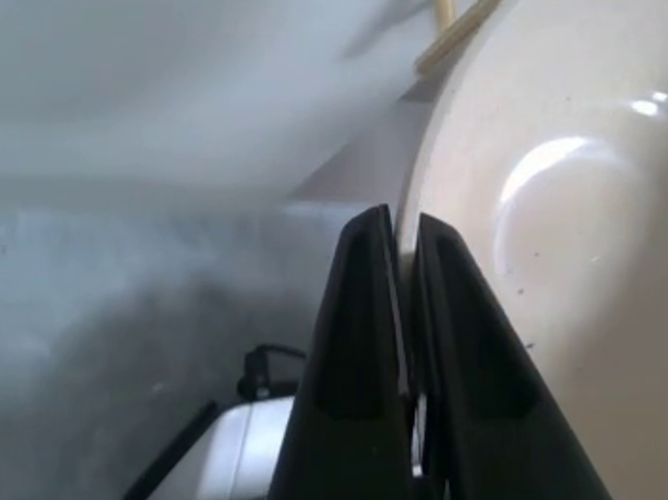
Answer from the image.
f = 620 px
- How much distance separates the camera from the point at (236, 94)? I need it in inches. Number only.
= 16.1
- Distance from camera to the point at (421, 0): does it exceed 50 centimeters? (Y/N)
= N.
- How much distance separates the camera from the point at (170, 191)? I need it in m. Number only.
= 0.624
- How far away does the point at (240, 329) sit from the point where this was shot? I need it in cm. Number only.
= 84.1
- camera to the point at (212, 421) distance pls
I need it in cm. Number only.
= 57.6
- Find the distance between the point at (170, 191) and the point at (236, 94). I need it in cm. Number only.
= 24.0
